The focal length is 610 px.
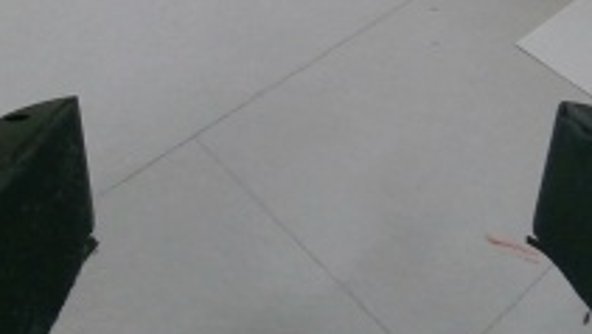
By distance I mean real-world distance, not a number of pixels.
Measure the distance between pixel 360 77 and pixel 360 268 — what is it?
65 millimetres

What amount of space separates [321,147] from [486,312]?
0.062 meters

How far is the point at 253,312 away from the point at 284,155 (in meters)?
0.048

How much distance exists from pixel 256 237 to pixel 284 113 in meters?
0.042

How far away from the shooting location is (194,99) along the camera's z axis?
0.183 meters

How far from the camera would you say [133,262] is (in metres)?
0.151

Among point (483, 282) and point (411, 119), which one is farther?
point (411, 119)

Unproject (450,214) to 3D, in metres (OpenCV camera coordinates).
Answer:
(0.040, 0.013, 0.161)

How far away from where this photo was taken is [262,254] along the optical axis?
6.03 inches

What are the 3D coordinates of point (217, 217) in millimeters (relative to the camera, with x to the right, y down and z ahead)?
(-21, 13, 159)

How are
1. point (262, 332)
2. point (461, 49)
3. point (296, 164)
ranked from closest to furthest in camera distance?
point (262, 332) → point (296, 164) → point (461, 49)

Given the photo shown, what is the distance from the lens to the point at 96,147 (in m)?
0.172

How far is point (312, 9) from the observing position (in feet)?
0.682

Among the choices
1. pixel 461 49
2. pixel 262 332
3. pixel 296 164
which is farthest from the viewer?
pixel 461 49

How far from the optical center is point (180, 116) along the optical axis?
0.587 ft

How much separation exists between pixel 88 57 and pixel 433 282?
125mm

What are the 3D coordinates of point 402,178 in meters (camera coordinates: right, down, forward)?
(0.029, 0.003, 0.168)

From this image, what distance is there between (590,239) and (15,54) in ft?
0.570

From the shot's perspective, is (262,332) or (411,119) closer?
(262,332)

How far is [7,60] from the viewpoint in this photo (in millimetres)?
191

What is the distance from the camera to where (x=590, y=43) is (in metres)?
0.201

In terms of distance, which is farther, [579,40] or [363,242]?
[579,40]

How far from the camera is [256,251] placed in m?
0.153
